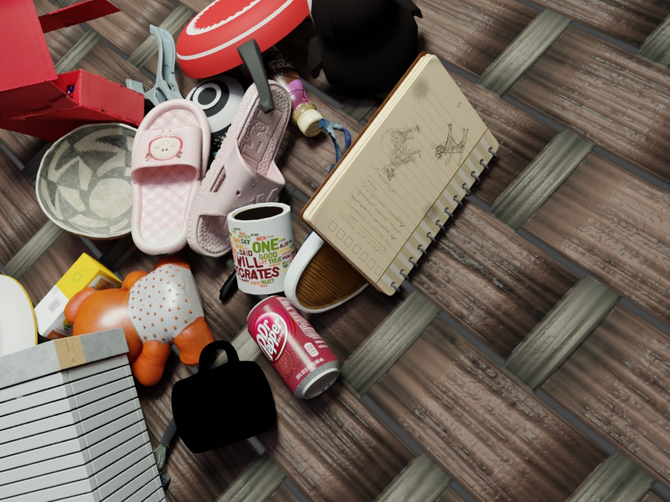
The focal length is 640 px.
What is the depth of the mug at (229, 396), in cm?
73.2
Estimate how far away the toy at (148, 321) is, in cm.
81.1
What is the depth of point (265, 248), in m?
0.736
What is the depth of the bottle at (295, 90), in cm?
87.4
